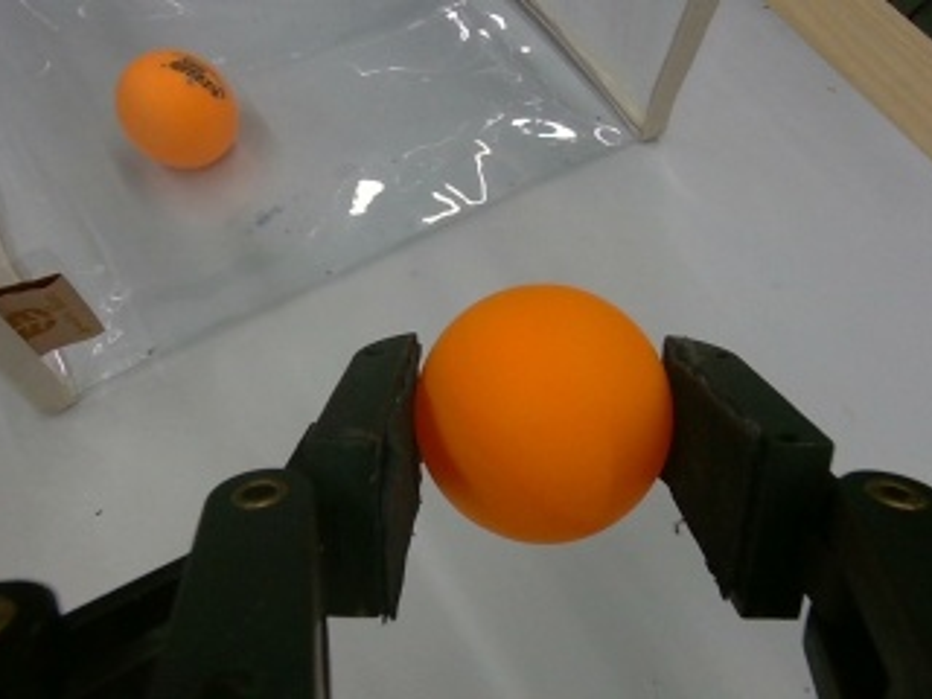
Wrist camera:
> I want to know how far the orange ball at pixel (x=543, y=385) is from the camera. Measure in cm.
The camera is 7.9 centimeters from the orange ball at pixel (x=543, y=385).
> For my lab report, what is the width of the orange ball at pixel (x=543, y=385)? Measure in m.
I'd say 0.035 meters.
